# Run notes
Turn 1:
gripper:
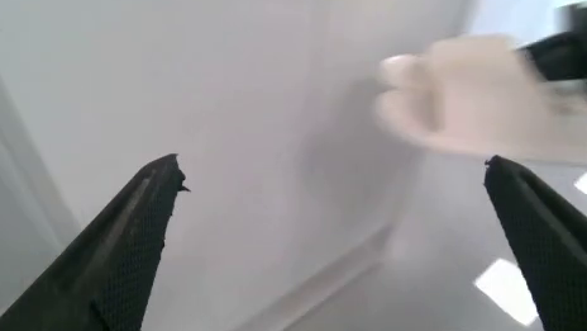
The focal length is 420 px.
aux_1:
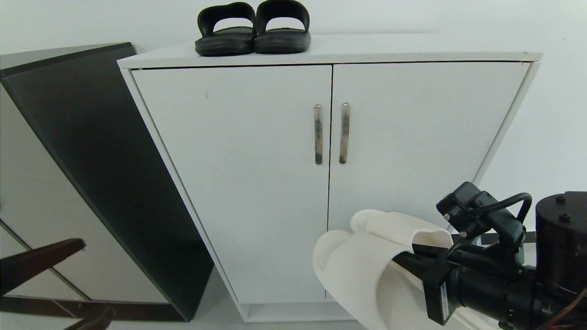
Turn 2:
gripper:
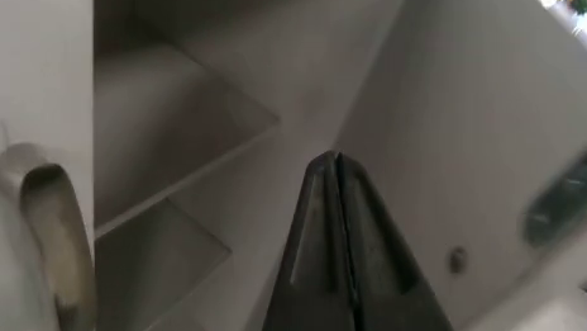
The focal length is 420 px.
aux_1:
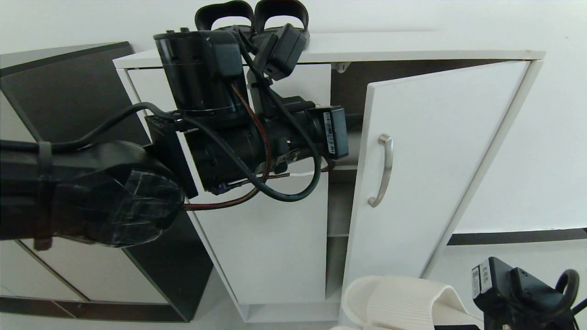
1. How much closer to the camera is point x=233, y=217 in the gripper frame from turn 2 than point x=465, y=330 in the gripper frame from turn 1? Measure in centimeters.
26.1 centimeters
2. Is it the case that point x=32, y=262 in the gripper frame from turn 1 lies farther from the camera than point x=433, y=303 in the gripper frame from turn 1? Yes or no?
no
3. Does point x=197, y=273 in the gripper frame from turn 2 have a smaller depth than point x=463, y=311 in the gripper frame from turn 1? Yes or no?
yes
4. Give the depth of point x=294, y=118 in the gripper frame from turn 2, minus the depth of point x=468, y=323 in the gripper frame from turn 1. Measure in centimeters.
-37.6 centimeters
